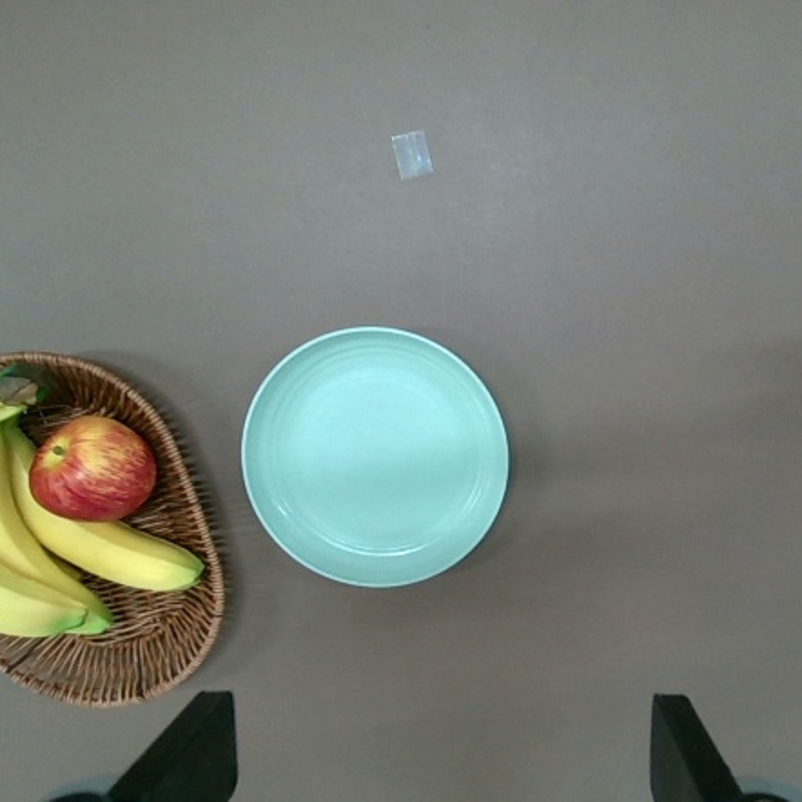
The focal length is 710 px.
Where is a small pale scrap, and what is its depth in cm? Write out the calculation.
Location: (414, 162)
Edge pixels: (407, 132), (417, 176)
Size in pixels = √((417 - 407)² + (176 - 132)²) = 45 px
Actual size ≈ 3.1 cm
Depth = focal length × actual size / size in pixels = 710 × 3.1 / 45 = 48.9 cm
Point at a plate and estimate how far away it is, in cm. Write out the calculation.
Location: (372, 436)
Edge pixels: (281, 362), (469, 551)
Size in pixels = √((469 - 281)² + (551 - 362)²) = 267 px
Actual size ≈ 19.9 cm
Depth = focal length × actual size / size in pixels = 710 × 19.9 / 267 = 52.9 cm
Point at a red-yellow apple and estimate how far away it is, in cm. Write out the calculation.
Location: (95, 470)
Edge pixels: (92, 416), (92, 519)
Size in pixels = 519 - 416 = 103 px
Actual size ≈ 7.1 cm
Depth = focal length × actual size / size in pixels = 710 × 7.1 / 103 = 48.9 cm
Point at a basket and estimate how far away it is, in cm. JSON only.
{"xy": [160, 639], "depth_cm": 56.0}
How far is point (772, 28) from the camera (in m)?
0.487
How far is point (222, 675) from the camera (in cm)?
58.2
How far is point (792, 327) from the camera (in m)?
0.530
